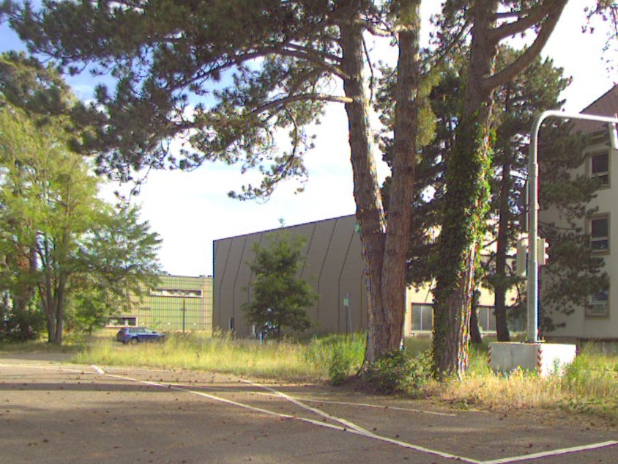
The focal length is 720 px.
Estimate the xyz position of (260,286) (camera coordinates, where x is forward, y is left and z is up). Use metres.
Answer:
(44.03, 2.99, -3.22)

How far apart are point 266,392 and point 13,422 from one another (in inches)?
192

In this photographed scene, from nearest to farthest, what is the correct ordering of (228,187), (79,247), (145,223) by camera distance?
(228,187), (79,247), (145,223)

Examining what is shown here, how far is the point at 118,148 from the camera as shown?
10.2m

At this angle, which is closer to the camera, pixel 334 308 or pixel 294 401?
pixel 294 401

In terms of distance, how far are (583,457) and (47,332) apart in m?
37.9

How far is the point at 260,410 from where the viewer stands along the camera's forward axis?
1041cm

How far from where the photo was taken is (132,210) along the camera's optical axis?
4131 cm

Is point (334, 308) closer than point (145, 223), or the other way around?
point (145, 223)

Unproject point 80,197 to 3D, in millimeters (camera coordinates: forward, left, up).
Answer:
(41923, 13360, 1920)

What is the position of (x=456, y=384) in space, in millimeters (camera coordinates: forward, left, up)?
(13278, -2729, -2707)

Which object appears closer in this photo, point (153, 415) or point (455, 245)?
point (153, 415)

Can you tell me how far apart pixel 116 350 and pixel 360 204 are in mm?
13775

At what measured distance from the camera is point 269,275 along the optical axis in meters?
43.7

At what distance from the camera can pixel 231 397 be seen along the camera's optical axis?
11.7 meters

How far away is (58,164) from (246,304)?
13851 millimetres

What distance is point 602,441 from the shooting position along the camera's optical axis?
28.5ft

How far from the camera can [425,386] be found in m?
13.1

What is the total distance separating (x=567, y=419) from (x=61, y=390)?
790 cm

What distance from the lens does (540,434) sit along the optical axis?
9.14 m

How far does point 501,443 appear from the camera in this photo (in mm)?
8496

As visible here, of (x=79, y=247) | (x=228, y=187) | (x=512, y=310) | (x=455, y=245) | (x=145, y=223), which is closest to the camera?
(x=455, y=245)

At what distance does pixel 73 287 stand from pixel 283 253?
12.8 metres
